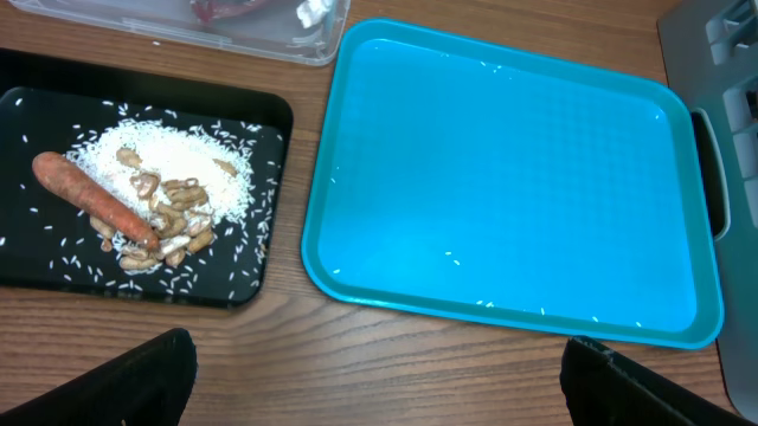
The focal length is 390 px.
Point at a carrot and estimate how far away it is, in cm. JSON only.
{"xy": [62, 176], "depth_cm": 29.6}
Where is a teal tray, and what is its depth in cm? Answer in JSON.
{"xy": [506, 207], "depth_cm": 38.3}
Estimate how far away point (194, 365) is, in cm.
9.5
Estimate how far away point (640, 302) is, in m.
0.38
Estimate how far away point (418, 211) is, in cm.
36.7
